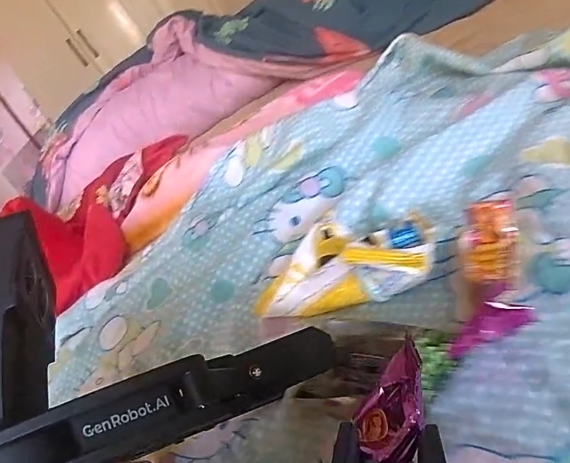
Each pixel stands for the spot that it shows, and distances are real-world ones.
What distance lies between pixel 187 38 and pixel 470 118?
3.508 ft

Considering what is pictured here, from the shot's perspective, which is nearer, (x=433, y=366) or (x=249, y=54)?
(x=433, y=366)

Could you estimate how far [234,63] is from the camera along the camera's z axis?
3.304 ft

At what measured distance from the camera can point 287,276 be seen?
0.866 ft

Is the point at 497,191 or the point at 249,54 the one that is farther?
the point at 249,54

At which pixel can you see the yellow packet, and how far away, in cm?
(340, 270), 23.2 cm

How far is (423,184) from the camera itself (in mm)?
268

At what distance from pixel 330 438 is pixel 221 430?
3.14 inches

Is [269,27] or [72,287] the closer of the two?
[72,287]

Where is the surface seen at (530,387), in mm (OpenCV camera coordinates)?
(86, 54, 136)

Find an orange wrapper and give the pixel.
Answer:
(488, 244)

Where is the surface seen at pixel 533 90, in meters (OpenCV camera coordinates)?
(0.165, -0.108, 0.274)

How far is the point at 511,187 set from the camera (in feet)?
0.73

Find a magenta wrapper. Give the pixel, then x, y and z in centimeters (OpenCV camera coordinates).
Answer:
[496,318], at (7.6, 3.0, 15.0)

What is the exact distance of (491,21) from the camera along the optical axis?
601mm

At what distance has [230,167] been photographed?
477 millimetres

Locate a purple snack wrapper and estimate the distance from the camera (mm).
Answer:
(389,426), 119 mm

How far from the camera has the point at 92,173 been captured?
3.662 feet

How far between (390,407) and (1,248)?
0.15 meters

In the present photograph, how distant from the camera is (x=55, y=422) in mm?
110
